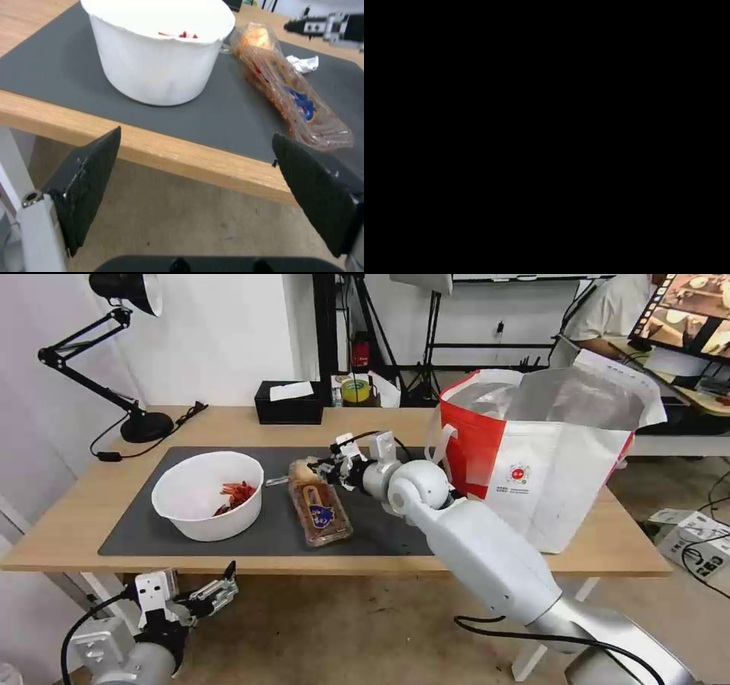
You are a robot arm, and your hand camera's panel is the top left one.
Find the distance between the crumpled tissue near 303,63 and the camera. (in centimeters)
Estimated at 42.5 centimeters.
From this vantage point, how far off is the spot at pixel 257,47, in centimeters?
Depth: 37.1 centimeters.
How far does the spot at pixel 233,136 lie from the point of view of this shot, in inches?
About 10.7 inches.
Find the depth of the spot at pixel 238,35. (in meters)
It's about 0.396 meters away.
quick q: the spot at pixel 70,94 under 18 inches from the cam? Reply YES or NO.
YES
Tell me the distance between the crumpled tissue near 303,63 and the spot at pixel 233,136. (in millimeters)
~288 millimeters
